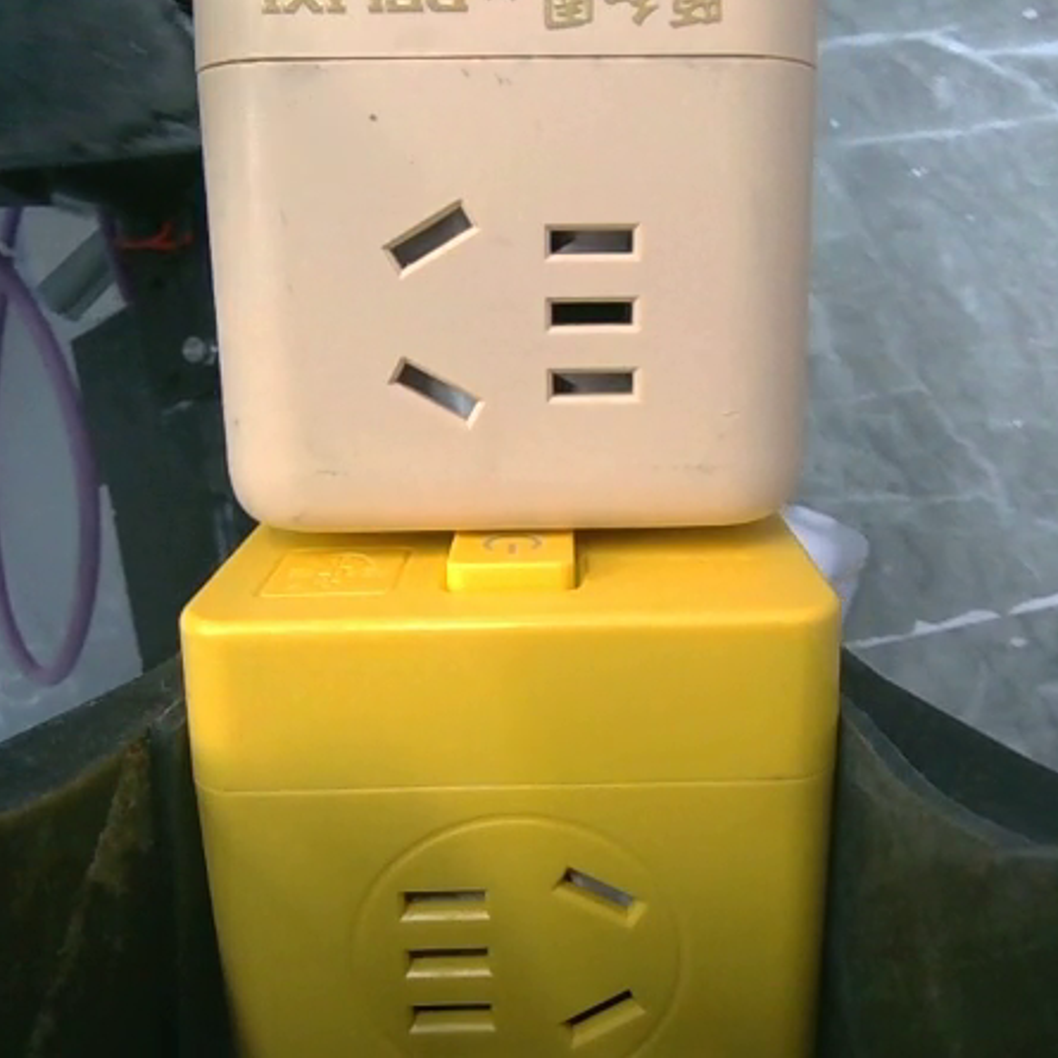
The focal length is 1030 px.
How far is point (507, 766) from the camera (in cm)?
8.9
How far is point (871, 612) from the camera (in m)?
0.293
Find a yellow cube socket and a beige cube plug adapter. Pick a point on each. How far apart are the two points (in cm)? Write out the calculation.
Yellow cube socket: at (517, 714), depth ≈ 8.8 cm
Beige cube plug adapter: at (509, 93), depth ≈ 8.7 cm
Gap in the image plane ≈ 5.3 cm
Depth gap = 8.8 − 8.7 = 0.1 cm
Straight-line distance = √(gap in the image plane² + depth gap²) = √(5.3² + 0.1²) = 5.3 cm
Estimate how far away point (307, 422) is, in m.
0.093
